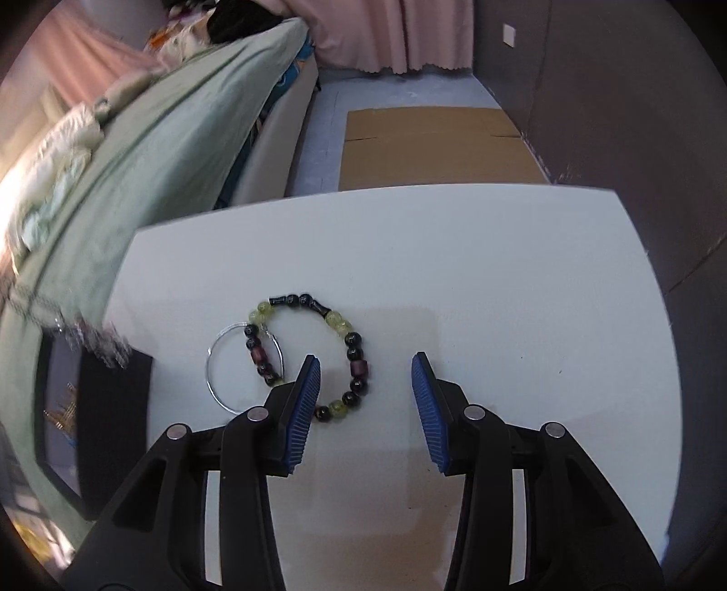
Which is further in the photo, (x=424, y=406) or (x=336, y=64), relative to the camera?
(x=336, y=64)

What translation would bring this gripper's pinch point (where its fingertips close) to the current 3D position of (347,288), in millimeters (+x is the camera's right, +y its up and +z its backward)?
(-10, 38, -22)

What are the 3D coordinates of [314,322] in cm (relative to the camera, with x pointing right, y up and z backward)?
(-2.7, -1.6, -14.6)

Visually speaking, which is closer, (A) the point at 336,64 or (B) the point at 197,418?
(B) the point at 197,418

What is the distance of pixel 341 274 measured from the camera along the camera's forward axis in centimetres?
15.6

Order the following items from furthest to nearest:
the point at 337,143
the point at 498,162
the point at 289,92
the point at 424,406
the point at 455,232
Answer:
the point at 337,143 > the point at 498,162 > the point at 289,92 > the point at 455,232 > the point at 424,406

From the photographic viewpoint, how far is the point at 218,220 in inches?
7.62

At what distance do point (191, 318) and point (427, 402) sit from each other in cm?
15.5

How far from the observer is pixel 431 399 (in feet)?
0.274

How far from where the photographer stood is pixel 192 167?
1.062 ft

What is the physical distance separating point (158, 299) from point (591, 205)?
33.3 cm

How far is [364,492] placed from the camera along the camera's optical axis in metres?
0.105

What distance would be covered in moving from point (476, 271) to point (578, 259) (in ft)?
0.239

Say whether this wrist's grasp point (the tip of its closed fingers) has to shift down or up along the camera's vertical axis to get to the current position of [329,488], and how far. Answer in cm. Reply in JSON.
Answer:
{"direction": "down", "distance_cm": 5.7}

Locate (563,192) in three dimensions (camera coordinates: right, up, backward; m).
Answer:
(0.147, 0.073, -0.158)

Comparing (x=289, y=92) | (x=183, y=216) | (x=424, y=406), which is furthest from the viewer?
(x=289, y=92)

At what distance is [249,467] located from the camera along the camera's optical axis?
5.1 cm

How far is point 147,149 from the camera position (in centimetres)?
32.8

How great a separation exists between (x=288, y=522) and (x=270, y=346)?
97 millimetres

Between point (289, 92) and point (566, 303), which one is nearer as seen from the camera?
point (566, 303)

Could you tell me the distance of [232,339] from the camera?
14.8 centimetres

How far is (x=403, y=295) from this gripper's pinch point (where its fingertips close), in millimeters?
42

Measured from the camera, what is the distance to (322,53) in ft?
3.446

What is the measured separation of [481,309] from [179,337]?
18.5cm

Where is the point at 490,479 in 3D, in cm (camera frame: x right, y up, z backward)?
(2.8, -4.2, -4.8)

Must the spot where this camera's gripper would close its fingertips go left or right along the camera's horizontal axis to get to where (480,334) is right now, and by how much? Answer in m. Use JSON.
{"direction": "right", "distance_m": 0.057}

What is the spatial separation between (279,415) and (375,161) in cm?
91.5
